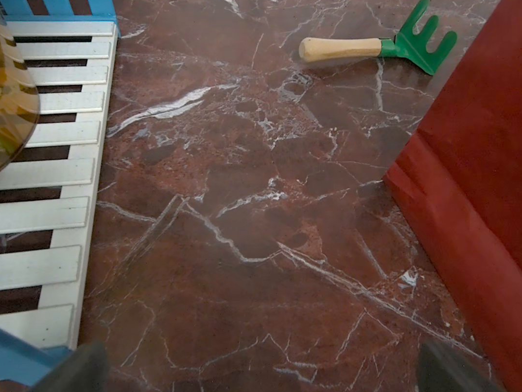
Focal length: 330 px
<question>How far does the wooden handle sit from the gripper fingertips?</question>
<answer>Distance is 28.3 centimetres.</answer>
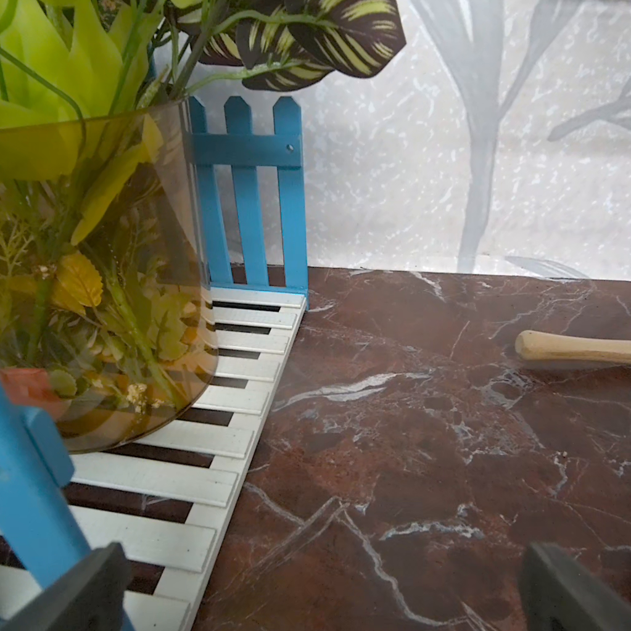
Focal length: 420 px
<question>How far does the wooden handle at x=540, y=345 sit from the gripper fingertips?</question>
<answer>Distance is 27.5 centimetres.</answer>
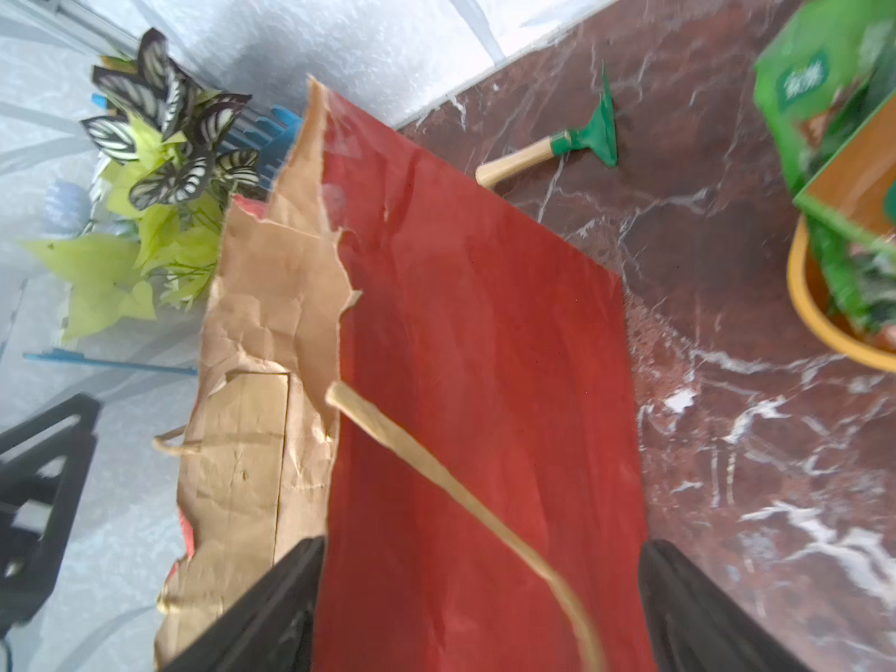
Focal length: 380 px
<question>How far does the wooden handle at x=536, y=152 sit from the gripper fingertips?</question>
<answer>Distance is 36.7 centimetres.</answer>
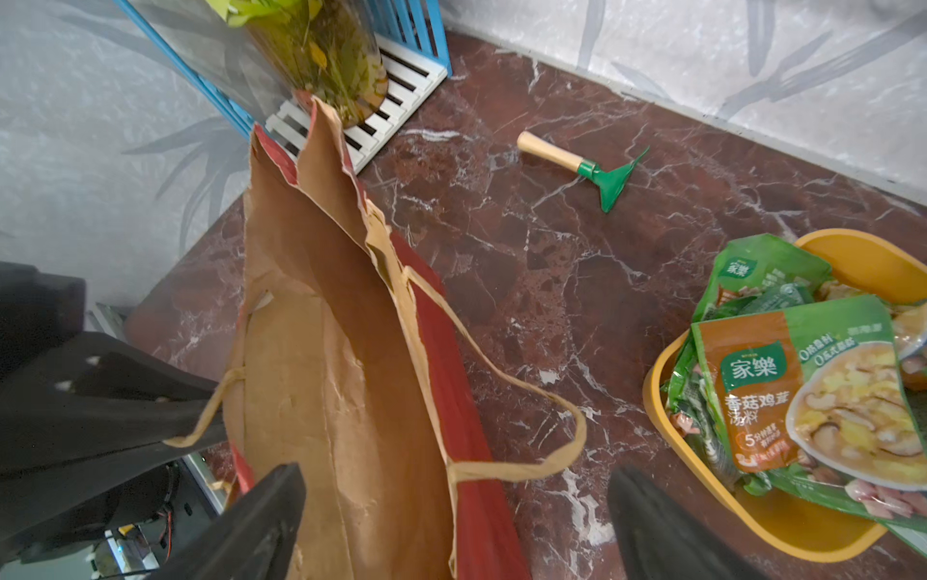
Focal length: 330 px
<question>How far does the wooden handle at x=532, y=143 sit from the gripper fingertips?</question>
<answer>Distance is 42.3 centimetres.</answer>
